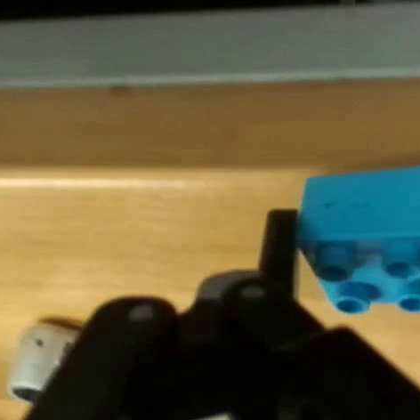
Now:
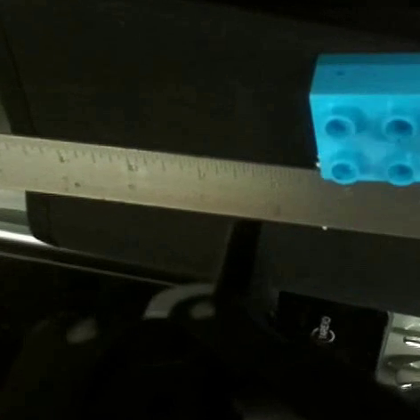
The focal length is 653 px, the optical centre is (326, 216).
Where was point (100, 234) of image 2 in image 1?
out of view
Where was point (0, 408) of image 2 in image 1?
on the gripper
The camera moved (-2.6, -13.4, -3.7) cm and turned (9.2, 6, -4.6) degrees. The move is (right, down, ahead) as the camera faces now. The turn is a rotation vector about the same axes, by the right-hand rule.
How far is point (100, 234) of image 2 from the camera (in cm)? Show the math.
Same point in image 1: out of view, so can't triangulate
Estimated depth ≈ 27.0 cm
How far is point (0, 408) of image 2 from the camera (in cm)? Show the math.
Same point in image 1: it moves with the camera, so can't triangulate
Estimated depth ≈ 8.9 cm
